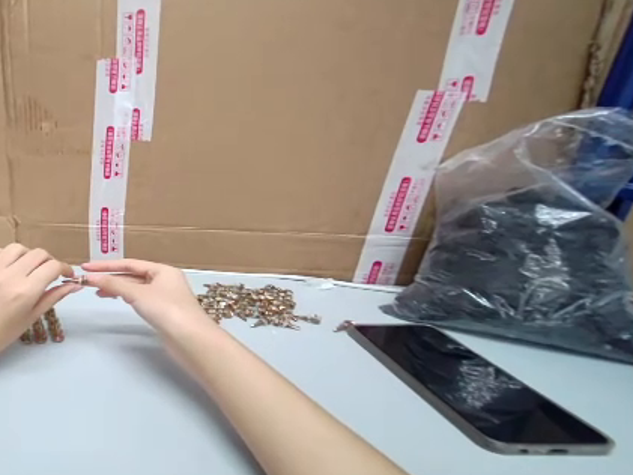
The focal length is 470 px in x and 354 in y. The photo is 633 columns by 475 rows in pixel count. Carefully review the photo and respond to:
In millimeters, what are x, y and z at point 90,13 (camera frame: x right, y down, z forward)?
(-214, -316, 444)

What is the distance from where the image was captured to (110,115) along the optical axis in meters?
0.49

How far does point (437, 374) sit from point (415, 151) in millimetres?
307

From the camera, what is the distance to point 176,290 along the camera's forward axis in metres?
0.34

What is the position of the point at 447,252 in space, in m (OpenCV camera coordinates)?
(0.110, 0.018, 0.572)

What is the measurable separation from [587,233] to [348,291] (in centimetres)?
20.1

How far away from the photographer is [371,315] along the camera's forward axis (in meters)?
0.55

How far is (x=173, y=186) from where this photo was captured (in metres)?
0.55

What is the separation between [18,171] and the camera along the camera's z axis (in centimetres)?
49.6

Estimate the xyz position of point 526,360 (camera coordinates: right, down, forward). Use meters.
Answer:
(0.147, 0.129, 0.513)

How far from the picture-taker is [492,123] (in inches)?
24.22

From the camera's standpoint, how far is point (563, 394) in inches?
18.05

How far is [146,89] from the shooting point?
19.45 inches

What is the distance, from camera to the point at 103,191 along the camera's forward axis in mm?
531
